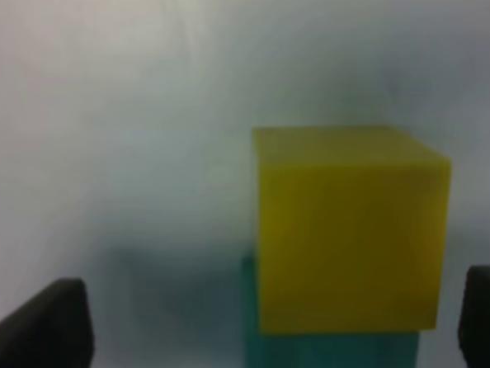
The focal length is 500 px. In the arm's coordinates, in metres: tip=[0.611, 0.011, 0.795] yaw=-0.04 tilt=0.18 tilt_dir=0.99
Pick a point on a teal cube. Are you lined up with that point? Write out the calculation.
Teal cube: pixel (334, 349)
Where the gripper would land: (263, 295)
Gap right in the image: about 0.014 m
Gap up in the image: about -0.008 m
Image right, in the arm's axes = (cos(yaw), sin(yaw)) = (cos(-0.04), sin(-0.04)) = (0.999, -0.040)
Image up, in the arm's axes = (-sin(yaw), cos(yaw)) = (0.040, 0.999)
Move = gap right * image right + gap up * image up = 0.014 * (0.999, -0.040) + (-0.008) * (0.040, 0.999) = (0.014, -0.009) m
Target = tip + move = (0.611, 0.011) + (0.014, -0.009) = (0.625, 0.002) m
Length of the move = sqrt(0.014^2 + (-0.009)^2) = 0.017 m
Lined up (within 0.02 m)? 0.017 < 0.02, so yes
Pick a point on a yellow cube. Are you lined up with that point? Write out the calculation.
Yellow cube: pixel (346, 228)
Where the gripper would land: (263, 295)
Gap right in the image: about 0.015 m
Gap up in the image: about 0.022 m
Image right, in the arm's axes = (cos(yaw), sin(yaw)) = (cos(-0.04), sin(-0.04)) = (0.999, -0.040)
Image up, in the arm's axes = (-sin(yaw), cos(yaw)) = (0.040, 0.999)
Move = gap right * image right + gap up * image up = 0.015 * (0.999, -0.040) + 0.022 * (0.040, 0.999) = (0.016, 0.021) m
Target = tip + move = (0.611, 0.011) + (0.016, 0.021) = (0.627, 0.032) m
Length of the move = sqrt(0.016^2 + 0.021^2) = 0.026 m
Lined up (within 0.02 m)? 0.026 >= 0.02, so no
